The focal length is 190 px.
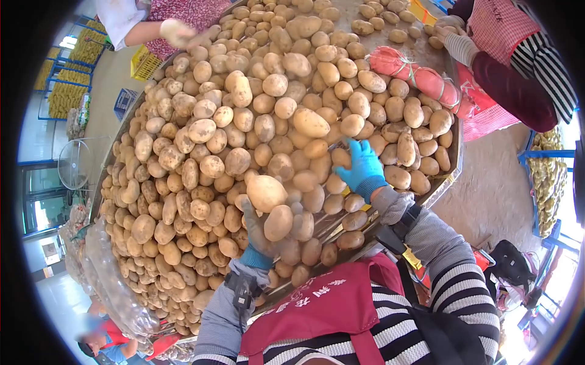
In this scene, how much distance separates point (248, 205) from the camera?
1.127ft

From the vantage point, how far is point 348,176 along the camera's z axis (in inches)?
15.36

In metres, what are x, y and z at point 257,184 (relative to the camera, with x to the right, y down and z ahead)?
(-0.087, 0.003, 0.349)

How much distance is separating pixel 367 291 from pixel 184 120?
1.905 ft

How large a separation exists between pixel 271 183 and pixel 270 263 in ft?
0.560

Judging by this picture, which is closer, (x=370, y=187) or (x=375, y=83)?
(x=370, y=187)

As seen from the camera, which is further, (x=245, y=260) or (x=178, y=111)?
(x=178, y=111)

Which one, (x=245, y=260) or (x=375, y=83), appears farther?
(x=375, y=83)

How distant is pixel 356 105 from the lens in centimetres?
39.5

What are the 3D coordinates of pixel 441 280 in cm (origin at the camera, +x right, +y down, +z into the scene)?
(21.7, 15.5, 20.3)

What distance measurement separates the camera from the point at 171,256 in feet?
1.331

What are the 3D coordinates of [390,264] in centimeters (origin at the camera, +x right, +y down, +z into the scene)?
(21.6, 20.5, 39.8)

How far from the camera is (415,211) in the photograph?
30.6cm

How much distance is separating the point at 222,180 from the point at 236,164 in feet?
0.227

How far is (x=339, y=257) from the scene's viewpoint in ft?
1.615

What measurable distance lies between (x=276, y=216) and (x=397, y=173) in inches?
12.32

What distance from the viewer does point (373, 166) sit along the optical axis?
1.218ft

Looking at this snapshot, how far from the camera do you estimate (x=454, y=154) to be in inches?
16.40

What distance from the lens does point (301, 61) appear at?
15.20 inches

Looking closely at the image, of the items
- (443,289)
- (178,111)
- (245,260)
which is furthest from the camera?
(178,111)

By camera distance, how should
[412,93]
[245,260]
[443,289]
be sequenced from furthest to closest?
[412,93]
[245,260]
[443,289]

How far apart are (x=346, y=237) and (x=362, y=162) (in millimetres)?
201

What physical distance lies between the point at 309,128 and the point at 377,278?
0.353m
